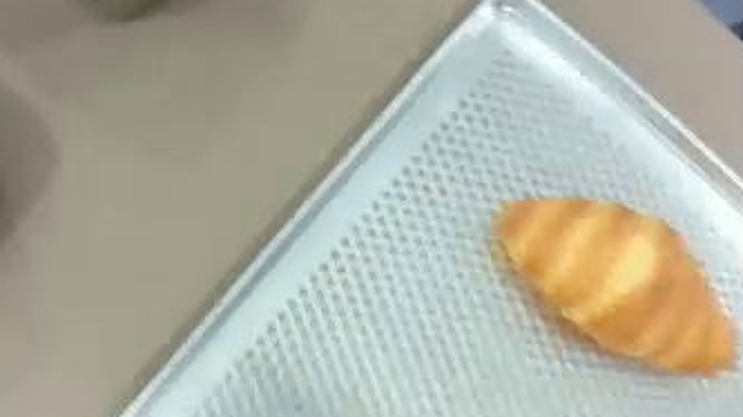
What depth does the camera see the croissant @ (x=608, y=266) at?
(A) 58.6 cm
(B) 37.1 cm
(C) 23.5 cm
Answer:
B
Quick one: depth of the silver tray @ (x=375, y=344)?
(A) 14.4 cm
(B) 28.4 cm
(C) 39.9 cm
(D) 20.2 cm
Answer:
C
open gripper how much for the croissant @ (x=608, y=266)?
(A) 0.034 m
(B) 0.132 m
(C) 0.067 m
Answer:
C
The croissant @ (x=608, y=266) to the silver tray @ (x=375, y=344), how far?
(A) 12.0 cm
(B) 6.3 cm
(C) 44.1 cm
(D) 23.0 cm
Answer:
A
